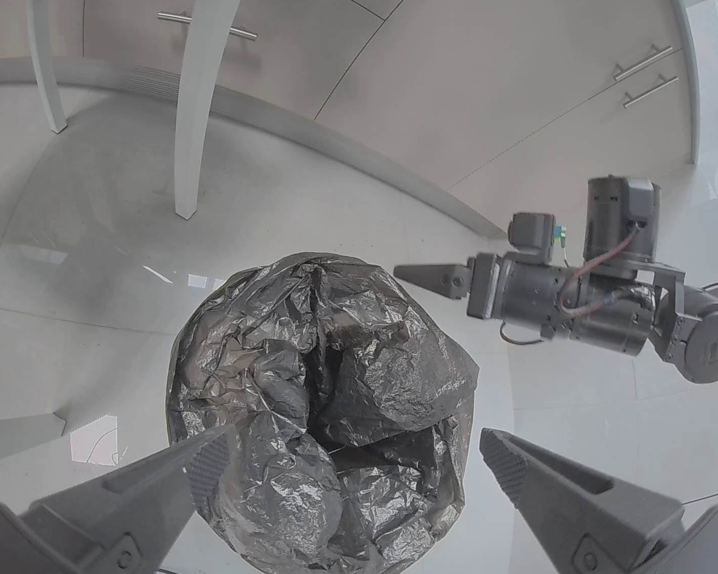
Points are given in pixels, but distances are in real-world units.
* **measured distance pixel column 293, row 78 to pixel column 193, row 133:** 236 mm.
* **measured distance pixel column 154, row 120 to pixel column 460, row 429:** 701 mm.
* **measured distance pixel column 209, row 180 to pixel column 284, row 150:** 198 mm.
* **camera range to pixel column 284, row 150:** 546 mm.
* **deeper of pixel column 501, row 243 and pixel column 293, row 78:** Pixel column 501, row 243.
